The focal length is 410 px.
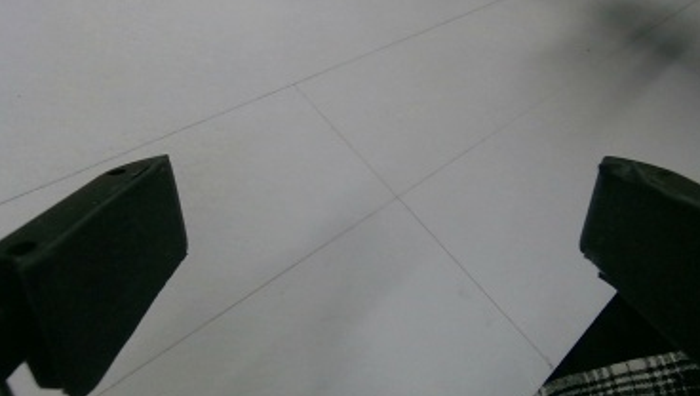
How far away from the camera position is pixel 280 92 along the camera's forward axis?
0.240 metres

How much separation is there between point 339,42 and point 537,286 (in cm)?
19.0

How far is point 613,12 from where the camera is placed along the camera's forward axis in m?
0.368

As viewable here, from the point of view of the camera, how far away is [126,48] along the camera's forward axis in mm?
235

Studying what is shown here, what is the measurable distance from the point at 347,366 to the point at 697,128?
1.031 feet

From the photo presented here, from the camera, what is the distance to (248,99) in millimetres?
232

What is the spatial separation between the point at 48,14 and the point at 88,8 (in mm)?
20

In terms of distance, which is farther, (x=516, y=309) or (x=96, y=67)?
(x=96, y=67)

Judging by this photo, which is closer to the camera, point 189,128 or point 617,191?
point 617,191

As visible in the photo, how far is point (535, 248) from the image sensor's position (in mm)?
217

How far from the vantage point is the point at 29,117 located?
0.199m

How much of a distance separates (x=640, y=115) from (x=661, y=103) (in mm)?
30

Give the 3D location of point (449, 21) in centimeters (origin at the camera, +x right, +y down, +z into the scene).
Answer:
(7.4, -13.1, 31.0)

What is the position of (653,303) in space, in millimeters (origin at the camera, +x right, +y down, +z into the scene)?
(59, 20, 78)

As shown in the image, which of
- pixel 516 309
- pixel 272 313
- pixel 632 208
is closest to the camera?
pixel 632 208

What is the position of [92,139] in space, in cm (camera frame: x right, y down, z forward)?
(-12.4, -2.8, 19.9)

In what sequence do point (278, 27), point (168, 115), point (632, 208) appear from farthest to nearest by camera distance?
point (278, 27), point (168, 115), point (632, 208)

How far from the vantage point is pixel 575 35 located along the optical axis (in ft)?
1.100

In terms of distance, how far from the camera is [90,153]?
0.641 feet

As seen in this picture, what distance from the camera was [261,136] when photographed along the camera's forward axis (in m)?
0.220

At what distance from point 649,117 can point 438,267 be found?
0.220 m

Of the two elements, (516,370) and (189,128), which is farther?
(189,128)

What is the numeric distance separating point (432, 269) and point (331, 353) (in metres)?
0.063
